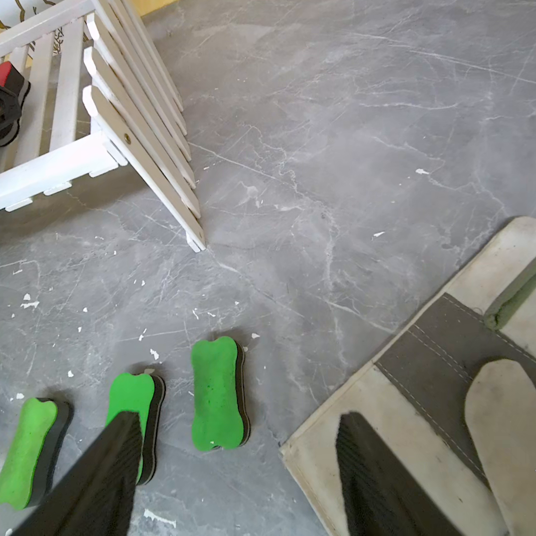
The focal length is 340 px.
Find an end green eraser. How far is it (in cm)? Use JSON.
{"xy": [23, 480], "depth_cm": 25.9}
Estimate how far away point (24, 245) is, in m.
0.40
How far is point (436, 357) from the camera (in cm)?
23.1
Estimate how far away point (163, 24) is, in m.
0.52
